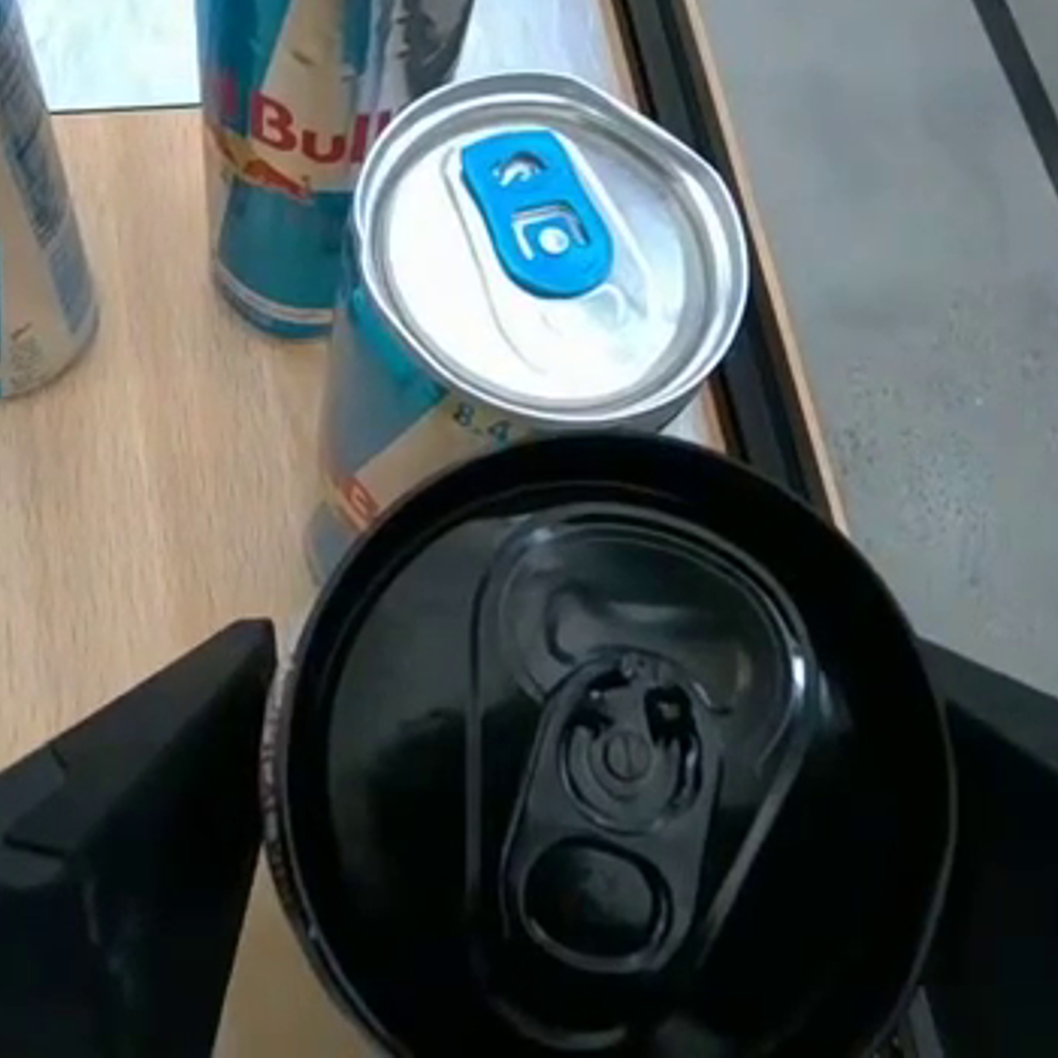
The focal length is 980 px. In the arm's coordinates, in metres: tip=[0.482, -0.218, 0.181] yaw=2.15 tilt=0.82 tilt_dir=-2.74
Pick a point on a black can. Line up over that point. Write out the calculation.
Black can: at (600, 723)
Going straight down, the gripper lands at: (554, 682)
Error right in the image ~ -0.004 m
Error up in the image ~ -0.012 m
Image right, in the arm's axes = (cos(yaw), sin(yaw)) = (cos(2.15), sin(2.15)) = (-0.547, 0.837)
Image up, in the arm's axes = (-sin(yaw), cos(yaw)) = (-0.837, -0.547)
Move = error right * image right + error up * image up = -0.004 * (-0.547, 0.837) + (-0.012) * (-0.837, -0.547) = (0.012, 0.003) m
New position = tip + move = (0.482, -0.218) + (0.012, 0.003) = (0.494, -0.215) m
Distance to move = sqrt(0.012**2 + 0.003**2) = 0.012 m
Lined up to begin with (within 0.02 m)? 0.012 < 0.02, so yes
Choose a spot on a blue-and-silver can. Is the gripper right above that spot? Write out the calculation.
Blue-and-silver can: at (536, 228)
Going straight down, the gripper lands at: (554, 682)
Error right in the image ~ -0.002 m
Error up in the image ~ 0.057 m
Image right, in the arm's axes = (cos(yaw), sin(yaw)) = (cos(2.15), sin(2.15)) = (-0.547, 0.837)
Image up, in the arm's axes = (-sin(yaw), cos(yaw)) = (-0.837, -0.547)
Move = error right * image right + error up * image up = -0.002 * (-0.547, 0.837) + 0.057 * (-0.837, -0.547) = (-0.047, -0.033) m
New position = tip + move = (0.482, -0.218) + (-0.047, -0.033) = (0.435, -0.251) m
Distance to move = sqrt((-0.047)**2 + (-0.033)**2) = 0.057 m
Lined up (within 0.02 m)? 0.057 >= 0.02, so no
